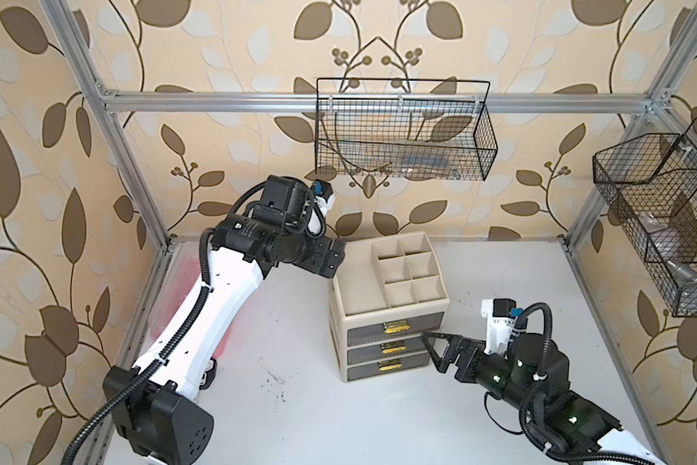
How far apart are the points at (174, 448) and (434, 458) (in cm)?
55.8
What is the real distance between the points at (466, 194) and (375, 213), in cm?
24.9
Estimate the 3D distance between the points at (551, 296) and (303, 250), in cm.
74.3
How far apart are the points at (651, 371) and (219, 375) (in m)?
0.975
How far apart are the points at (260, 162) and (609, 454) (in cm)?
92.1
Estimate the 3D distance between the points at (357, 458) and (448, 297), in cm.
36.4
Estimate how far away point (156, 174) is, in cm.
110.8
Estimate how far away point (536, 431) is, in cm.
57.4
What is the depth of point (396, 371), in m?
0.937
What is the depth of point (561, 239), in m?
1.257
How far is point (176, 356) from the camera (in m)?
0.468
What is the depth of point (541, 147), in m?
1.042
